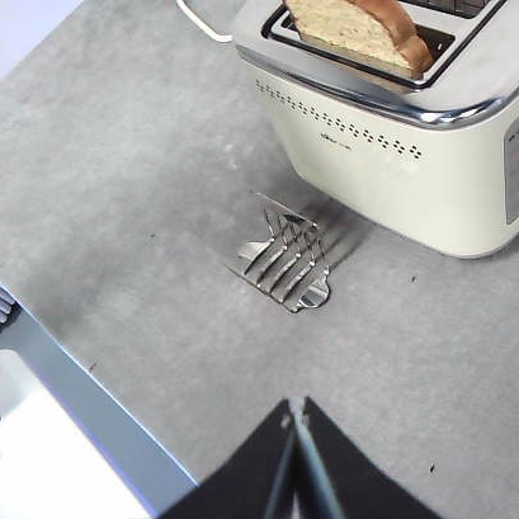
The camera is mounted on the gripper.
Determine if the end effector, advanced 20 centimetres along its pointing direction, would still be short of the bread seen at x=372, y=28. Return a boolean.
true

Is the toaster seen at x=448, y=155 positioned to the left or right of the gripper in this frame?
Relative to the gripper, the toaster seen at x=448, y=155 is on the right.

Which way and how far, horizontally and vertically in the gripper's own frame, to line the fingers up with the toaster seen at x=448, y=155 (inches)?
In gripper coordinates, pointing the fingers straight at the toaster seen at x=448, y=155 calls for a shift of 3.8 inches right and 1.1 inches up.

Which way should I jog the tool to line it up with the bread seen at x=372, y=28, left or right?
To line up with the bread seen at x=372, y=28, the gripper must shift right.

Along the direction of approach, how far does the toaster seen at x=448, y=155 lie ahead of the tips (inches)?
Depth-wise, along the approach, the toaster seen at x=448, y=155 lies in front of the fingers by 10.9 inches.

